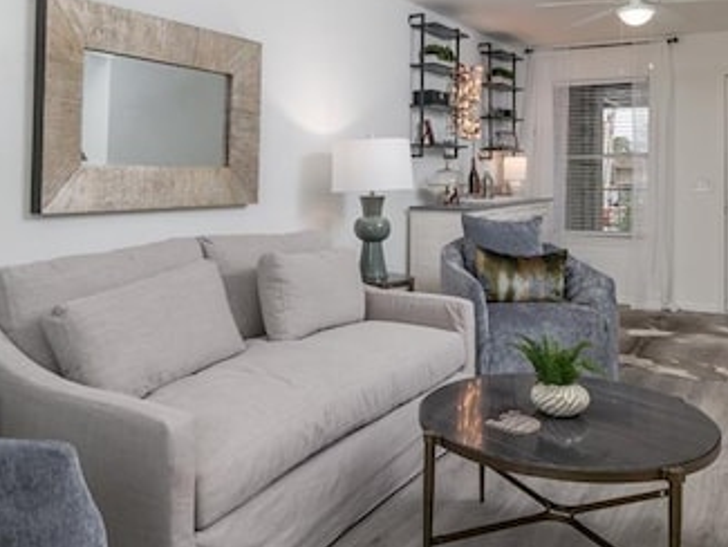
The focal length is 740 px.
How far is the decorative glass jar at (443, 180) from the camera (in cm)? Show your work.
Edges: (443, 160), (443, 204)
Actual span: about 30.3 cm
Span in the image = 204 - 160 = 44 px
Distance = focal length * actual span / span in the image = 740 * 30.3 / 44 = 509.6 cm
